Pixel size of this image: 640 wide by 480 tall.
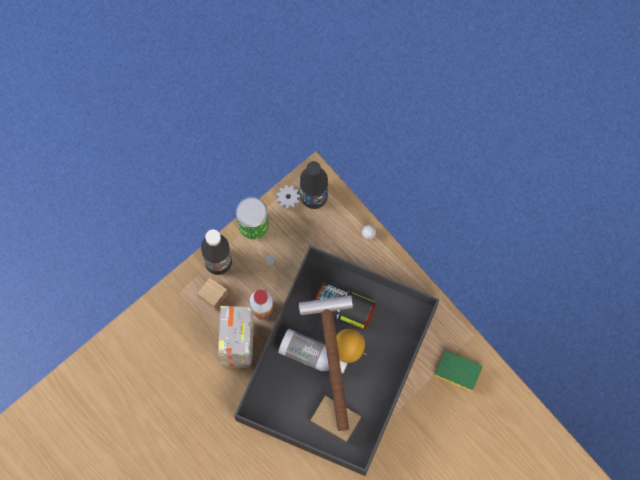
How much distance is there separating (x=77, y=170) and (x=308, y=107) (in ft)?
2.076

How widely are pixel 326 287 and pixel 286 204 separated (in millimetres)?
216

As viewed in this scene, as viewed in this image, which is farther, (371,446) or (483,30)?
(483,30)

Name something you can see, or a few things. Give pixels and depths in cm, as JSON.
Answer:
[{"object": "gear", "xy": [286, 201], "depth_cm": 468.7}, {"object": "can", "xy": [252, 218], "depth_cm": 457.6}]

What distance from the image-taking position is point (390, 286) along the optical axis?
15.242 feet

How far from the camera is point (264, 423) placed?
4.595 meters

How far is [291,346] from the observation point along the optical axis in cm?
457.8

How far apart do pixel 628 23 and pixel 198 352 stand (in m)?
1.783

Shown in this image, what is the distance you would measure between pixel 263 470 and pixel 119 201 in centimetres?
130.9

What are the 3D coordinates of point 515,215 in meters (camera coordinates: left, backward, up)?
(-0.513, -5.662, 0.064)

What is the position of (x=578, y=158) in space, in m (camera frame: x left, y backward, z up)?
(-0.682, -5.697, 0.215)

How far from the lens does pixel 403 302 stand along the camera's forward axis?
4655 mm

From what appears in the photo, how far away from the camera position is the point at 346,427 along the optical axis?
454.2 centimetres

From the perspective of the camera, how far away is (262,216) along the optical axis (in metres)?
4.577

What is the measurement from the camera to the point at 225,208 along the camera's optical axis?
5667 millimetres

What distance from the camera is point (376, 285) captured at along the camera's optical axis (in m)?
4.664

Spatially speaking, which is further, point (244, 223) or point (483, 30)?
point (483, 30)

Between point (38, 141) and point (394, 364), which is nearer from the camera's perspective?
point (394, 364)
